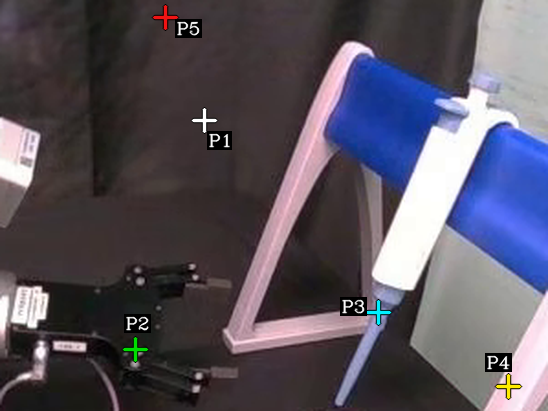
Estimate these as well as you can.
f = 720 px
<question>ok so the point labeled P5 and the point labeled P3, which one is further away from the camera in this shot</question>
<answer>point labeled P5</answer>
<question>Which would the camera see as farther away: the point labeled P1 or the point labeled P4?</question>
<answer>point labeled P1</answer>
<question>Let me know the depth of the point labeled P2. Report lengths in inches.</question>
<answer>18.1</answer>
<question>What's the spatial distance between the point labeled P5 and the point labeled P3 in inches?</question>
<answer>20.5</answer>
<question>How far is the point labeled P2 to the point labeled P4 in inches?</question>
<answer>9.1</answer>
